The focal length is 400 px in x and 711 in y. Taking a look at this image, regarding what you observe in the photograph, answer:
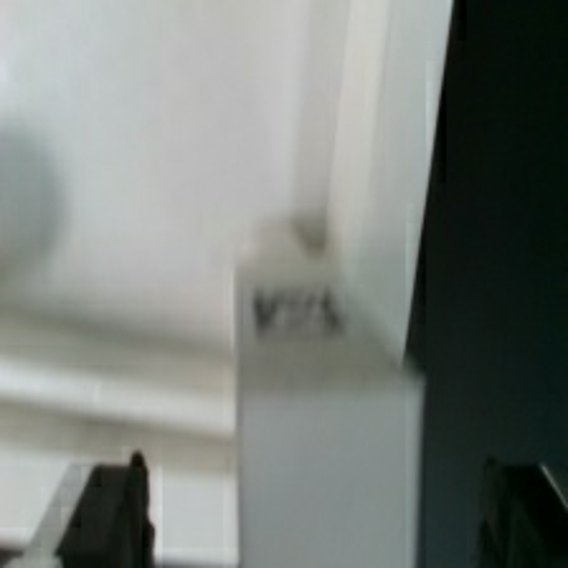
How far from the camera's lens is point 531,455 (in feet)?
0.636

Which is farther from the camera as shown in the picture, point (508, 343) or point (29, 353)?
point (508, 343)

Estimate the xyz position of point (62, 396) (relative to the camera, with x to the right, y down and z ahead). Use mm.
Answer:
(-75, 22, 134)

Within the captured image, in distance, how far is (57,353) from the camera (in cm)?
13.8

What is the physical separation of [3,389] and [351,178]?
12.2 centimetres

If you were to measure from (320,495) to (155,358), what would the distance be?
0.094 meters

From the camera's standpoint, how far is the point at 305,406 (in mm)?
72

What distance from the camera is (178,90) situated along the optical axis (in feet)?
0.483

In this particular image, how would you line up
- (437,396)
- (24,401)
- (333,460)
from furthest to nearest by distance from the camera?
1. (437,396)
2. (24,401)
3. (333,460)

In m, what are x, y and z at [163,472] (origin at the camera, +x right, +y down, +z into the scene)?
(-0.044, 0.038, 0.142)

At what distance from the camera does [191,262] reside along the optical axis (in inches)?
6.20

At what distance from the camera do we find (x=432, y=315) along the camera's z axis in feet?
0.576

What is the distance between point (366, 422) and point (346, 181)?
78 millimetres

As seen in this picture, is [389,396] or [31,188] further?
[31,188]

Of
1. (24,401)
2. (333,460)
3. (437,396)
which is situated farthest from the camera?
(437,396)

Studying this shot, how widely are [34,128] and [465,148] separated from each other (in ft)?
0.541

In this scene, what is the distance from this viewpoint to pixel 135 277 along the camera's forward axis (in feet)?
0.510

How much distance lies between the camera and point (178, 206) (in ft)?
0.505

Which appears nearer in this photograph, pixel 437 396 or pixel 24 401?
pixel 24 401

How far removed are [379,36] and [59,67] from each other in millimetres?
110

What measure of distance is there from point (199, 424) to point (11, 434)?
0.199ft

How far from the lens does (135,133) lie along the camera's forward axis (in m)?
0.148

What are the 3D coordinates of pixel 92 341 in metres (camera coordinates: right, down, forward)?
(-0.072, 0.013, 0.148)
